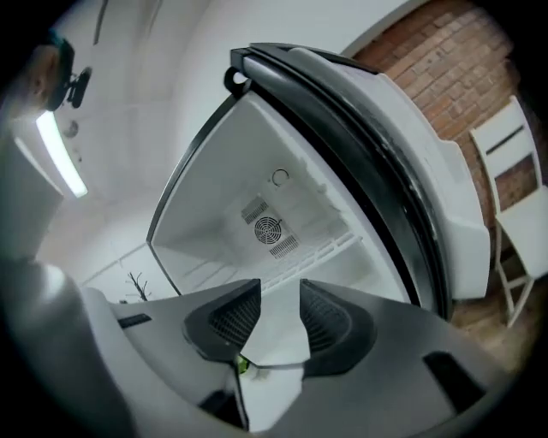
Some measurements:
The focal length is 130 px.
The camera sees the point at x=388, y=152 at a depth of six centimetres.
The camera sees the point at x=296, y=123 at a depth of eleven centimetres.
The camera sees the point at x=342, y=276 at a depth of thirty-two centimetres.
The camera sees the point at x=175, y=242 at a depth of twenty-nine centimetres.
